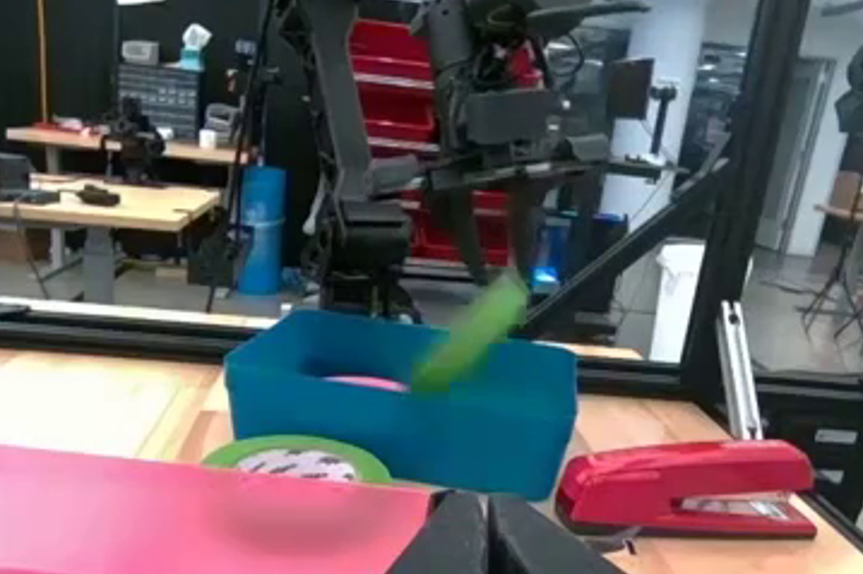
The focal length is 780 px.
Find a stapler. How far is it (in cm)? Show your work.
Position in the image: (664, 488)
Edges: (685, 443), (685, 534)
Span in the image = 534 - 443 = 91 px
Physical span ≈ 6.0 cm
Distance from the camera = focal length · physical span / span in the image = 780 · 6.0 / 91 = 51.4 cm
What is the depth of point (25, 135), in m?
3.438
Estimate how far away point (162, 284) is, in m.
3.328
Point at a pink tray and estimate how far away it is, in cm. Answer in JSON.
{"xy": [34, 567], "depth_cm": 40.3}
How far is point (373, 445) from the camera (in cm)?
54.3
